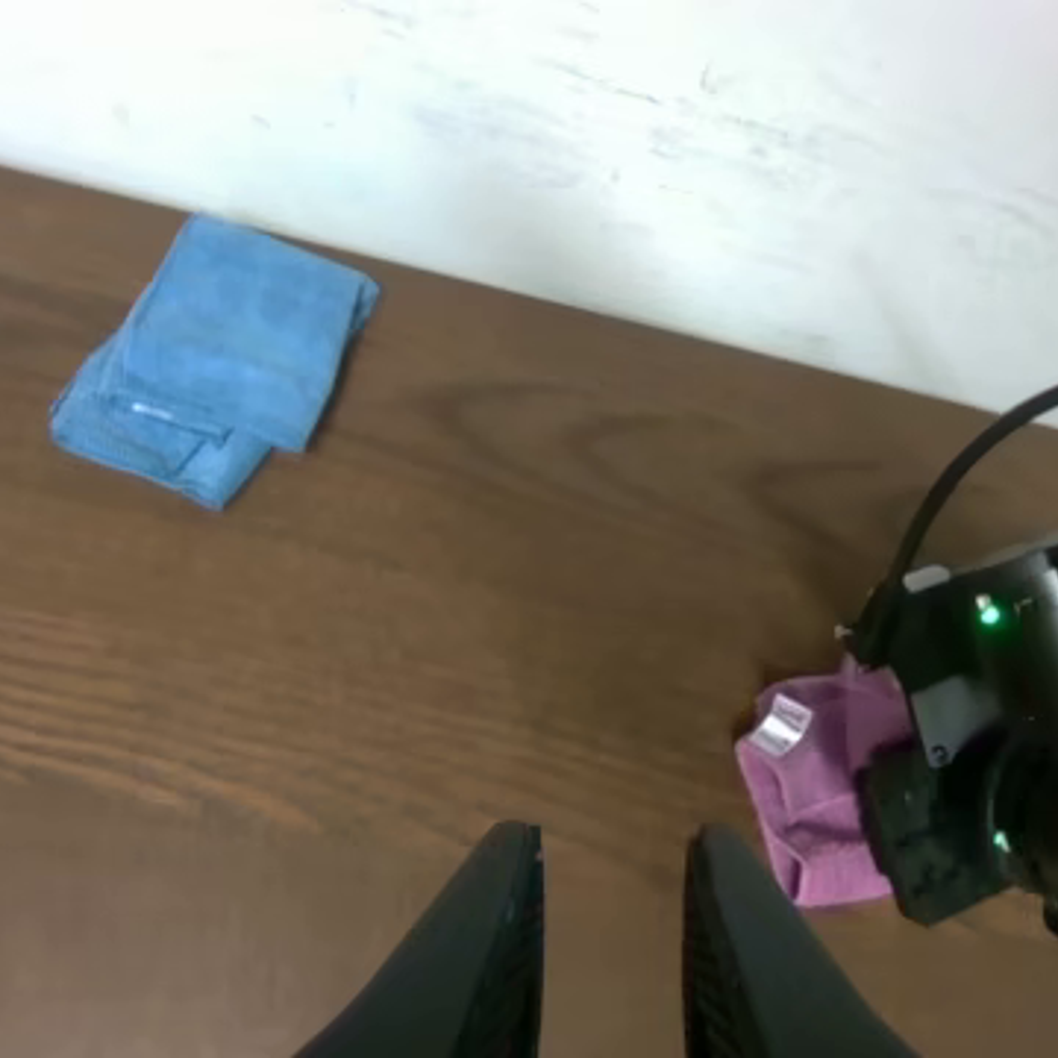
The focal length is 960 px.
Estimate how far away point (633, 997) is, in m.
0.458
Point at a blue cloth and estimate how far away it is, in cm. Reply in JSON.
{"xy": [204, 383], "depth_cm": 50.7}
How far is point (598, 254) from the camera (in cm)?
62.9
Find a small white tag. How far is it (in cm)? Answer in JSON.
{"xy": [780, 733], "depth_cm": 49.0}
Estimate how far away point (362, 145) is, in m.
0.583
